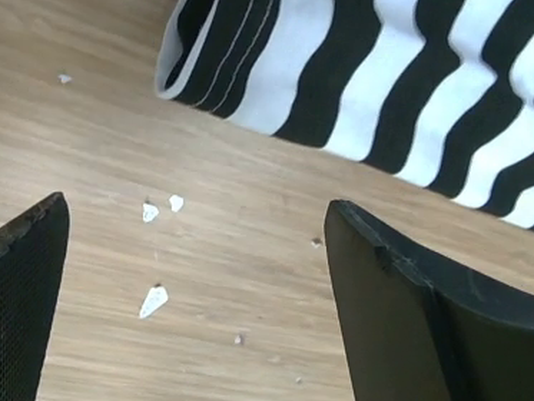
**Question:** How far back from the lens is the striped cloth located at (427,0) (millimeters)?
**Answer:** 202

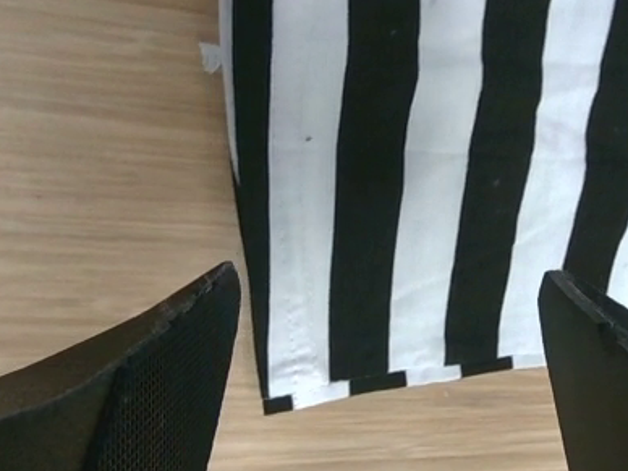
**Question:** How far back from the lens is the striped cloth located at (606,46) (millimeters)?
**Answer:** 185

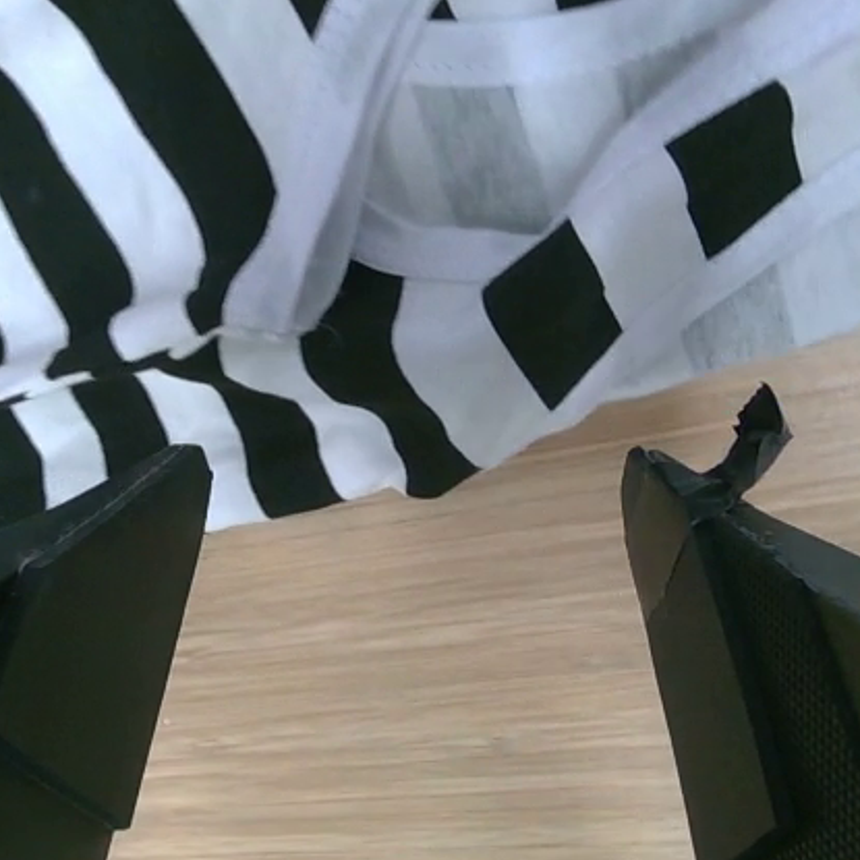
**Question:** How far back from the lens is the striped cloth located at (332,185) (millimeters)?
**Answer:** 166

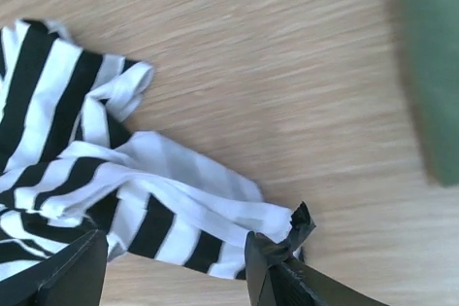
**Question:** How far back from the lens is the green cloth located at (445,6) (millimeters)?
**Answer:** 190

